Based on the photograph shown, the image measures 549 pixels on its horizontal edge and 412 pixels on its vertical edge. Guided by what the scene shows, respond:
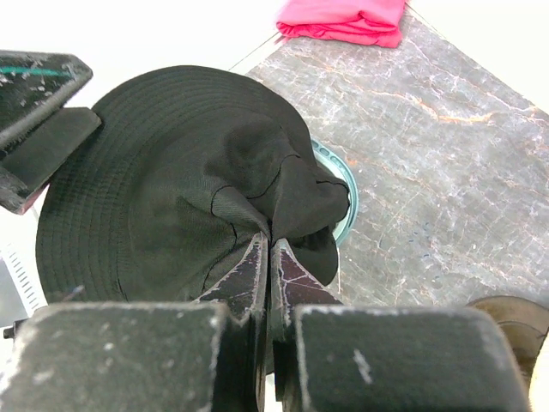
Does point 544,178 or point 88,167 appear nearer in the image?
point 88,167

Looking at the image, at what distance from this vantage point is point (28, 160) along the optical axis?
0.653 ft

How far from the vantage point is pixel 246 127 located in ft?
0.638

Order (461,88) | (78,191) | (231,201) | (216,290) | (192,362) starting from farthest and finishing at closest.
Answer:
(461,88) → (78,191) → (231,201) → (216,290) → (192,362)

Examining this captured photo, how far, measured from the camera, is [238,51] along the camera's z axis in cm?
63.6

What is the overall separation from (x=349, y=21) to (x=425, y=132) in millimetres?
226

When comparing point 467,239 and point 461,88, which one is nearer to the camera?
point 467,239

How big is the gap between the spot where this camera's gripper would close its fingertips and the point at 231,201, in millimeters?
27

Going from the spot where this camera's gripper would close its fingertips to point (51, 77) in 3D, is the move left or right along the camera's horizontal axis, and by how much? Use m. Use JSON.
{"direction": "left", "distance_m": 0.096}

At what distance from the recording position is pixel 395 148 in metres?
0.519

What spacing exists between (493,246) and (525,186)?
0.332ft

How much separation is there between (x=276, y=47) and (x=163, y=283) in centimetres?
54.9

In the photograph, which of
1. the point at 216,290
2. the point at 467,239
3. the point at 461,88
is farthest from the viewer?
the point at 461,88

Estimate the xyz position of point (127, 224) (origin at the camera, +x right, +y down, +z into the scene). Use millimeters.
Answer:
(-91, 11, 207)

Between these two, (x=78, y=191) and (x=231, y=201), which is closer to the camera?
(x=231, y=201)

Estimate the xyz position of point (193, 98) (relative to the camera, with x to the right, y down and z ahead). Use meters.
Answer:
(-0.055, -0.074, 0.226)

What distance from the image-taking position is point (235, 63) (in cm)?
63.0

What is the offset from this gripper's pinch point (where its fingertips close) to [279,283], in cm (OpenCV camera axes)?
(0.3, 0.4, -5.9)

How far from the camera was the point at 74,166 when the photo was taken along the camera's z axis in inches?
8.43

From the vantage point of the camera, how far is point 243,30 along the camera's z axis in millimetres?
626

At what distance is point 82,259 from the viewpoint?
8.08 inches

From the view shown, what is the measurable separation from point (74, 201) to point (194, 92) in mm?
105

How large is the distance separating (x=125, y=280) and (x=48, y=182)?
0.261 ft

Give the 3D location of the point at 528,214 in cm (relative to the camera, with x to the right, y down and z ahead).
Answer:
(35.3, 1.0, 46.0)

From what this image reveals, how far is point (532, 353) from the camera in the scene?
38.0cm

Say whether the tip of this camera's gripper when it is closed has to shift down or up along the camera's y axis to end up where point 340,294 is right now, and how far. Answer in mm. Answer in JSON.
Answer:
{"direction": "down", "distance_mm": 107}

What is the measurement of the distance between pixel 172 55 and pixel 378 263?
48.2cm
